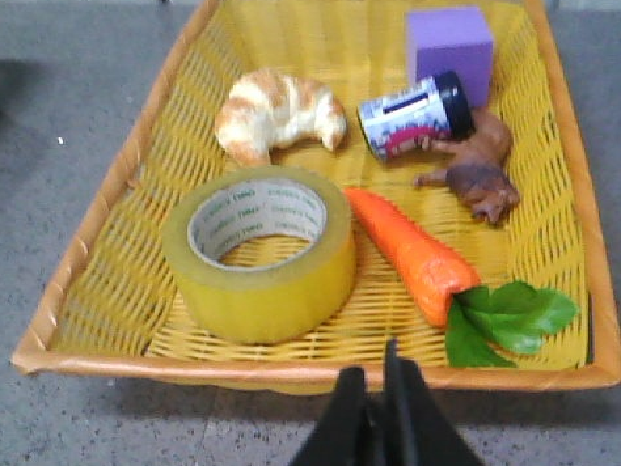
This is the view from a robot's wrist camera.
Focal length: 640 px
Relative to the carrot, is steering to the right a move away from or toward it? Answer: Toward.
Which sideways direction, left or right, would bring the gripper nearer to the tape as the camera sees it? Answer: Left.
If the tape slid into the carrot, which way would the carrot get knocked from the camera's view, right or left? Answer: Right.
Is the gripper's left side, from the camera's view, the side facing the croissant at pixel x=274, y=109? Answer: Yes.
